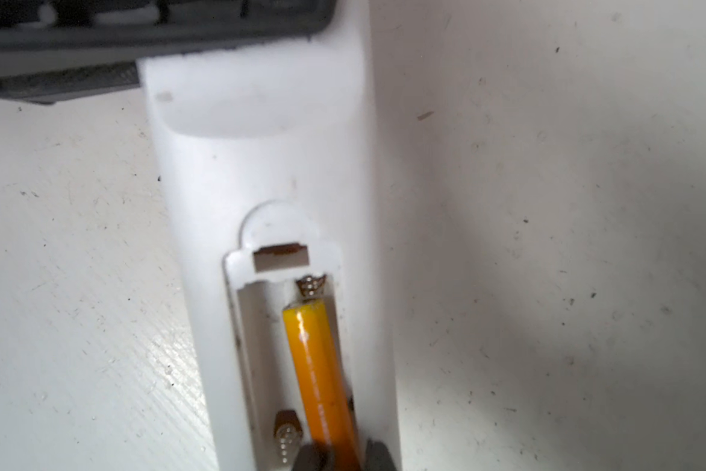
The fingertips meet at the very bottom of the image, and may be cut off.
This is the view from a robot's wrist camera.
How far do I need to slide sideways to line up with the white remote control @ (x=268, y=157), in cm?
left 1.4 cm
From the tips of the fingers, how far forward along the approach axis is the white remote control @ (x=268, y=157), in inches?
0.8 in
